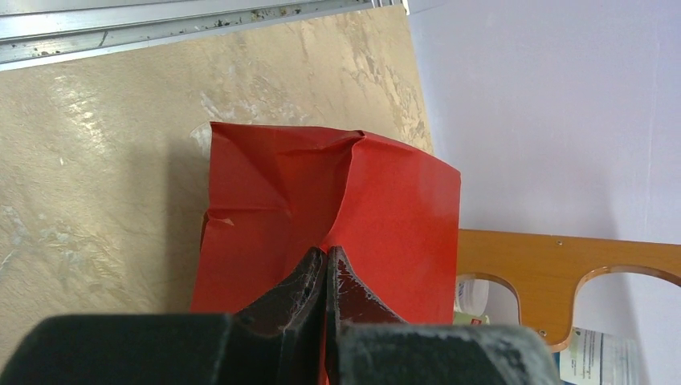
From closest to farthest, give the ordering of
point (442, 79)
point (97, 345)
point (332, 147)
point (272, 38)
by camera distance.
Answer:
point (97, 345), point (332, 147), point (272, 38), point (442, 79)

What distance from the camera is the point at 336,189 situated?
0.156 meters

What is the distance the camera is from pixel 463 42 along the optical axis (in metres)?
0.429

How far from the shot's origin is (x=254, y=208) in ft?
0.574

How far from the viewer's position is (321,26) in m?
0.303

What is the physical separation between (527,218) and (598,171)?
0.107 m

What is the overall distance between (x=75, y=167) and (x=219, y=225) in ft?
0.240

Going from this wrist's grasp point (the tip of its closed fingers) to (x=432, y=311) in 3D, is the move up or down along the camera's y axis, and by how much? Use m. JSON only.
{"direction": "down", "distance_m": 0.057}

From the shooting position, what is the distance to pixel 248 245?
0.173 m

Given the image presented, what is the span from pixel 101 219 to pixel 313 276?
13.4 cm

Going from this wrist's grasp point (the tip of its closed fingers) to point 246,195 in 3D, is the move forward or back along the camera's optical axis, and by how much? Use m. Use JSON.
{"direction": "forward", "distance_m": 0.028}

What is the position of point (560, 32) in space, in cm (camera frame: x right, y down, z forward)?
(23.3, -17.7, 37.1)

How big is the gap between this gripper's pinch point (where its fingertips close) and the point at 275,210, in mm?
40

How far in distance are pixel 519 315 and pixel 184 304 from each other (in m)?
0.300

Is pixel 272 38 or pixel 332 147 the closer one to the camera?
pixel 332 147

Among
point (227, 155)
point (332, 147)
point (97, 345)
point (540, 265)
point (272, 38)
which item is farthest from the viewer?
point (540, 265)

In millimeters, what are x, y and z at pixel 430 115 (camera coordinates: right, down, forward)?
(118, -112, 483)

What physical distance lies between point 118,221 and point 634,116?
479 mm

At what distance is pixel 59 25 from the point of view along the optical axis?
17.7 cm

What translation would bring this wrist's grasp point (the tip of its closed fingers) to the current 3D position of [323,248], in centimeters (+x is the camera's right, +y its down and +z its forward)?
(-0.2, -0.1, 0.1)

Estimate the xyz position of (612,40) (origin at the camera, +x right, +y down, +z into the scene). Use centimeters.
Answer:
(27.3, -15.9, 35.0)

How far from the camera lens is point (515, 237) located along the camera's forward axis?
0.420m

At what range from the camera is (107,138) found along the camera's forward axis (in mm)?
176

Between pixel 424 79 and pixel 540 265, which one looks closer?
pixel 540 265

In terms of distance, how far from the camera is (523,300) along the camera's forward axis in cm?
34.5

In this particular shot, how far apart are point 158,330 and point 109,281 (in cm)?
18.1

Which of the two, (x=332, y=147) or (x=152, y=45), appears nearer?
(x=332, y=147)
